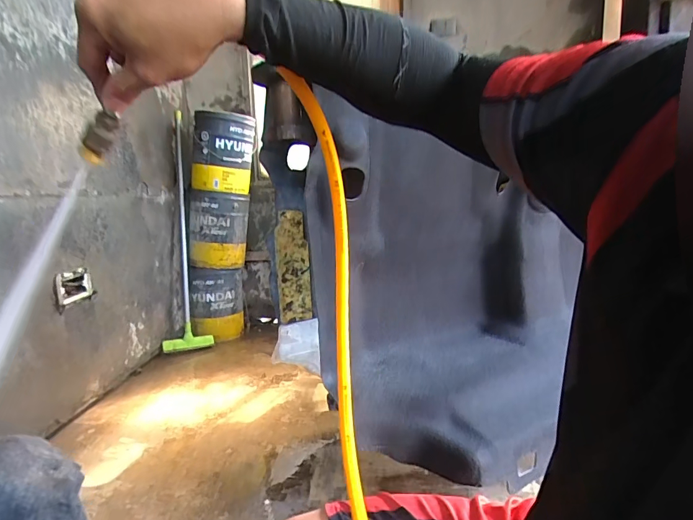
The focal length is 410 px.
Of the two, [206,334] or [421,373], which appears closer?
[421,373]

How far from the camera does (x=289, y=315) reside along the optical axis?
0.990 m

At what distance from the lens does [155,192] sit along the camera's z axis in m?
1.860

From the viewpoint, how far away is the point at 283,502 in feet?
3.151

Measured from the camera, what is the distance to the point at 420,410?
0.789 metres

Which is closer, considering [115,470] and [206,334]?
[115,470]

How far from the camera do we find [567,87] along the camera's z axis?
286 millimetres

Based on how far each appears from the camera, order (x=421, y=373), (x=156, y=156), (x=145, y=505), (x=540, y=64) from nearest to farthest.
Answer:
(x=540, y=64) → (x=421, y=373) → (x=145, y=505) → (x=156, y=156)

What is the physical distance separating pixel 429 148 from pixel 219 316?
61.13 inches

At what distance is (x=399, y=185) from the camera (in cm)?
91.3

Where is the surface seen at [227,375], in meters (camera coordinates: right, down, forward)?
(-0.488, 0.472, 1.682)

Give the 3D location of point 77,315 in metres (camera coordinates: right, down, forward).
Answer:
(-0.897, 0.185, 1.367)

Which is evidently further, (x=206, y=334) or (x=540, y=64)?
(x=206, y=334)

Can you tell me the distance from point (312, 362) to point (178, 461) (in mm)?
469

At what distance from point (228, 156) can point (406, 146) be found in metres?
1.375

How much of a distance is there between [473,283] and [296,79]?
79.7 centimetres

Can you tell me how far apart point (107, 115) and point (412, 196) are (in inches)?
27.40

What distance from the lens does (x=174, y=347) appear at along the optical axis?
6.370ft

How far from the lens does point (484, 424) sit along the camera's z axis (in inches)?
30.46

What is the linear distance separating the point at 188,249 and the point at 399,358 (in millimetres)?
1438

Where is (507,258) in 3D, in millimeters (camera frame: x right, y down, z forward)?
(420, -4, 1070)

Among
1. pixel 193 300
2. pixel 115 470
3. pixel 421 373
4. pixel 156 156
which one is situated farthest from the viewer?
pixel 193 300

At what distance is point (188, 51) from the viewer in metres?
0.294
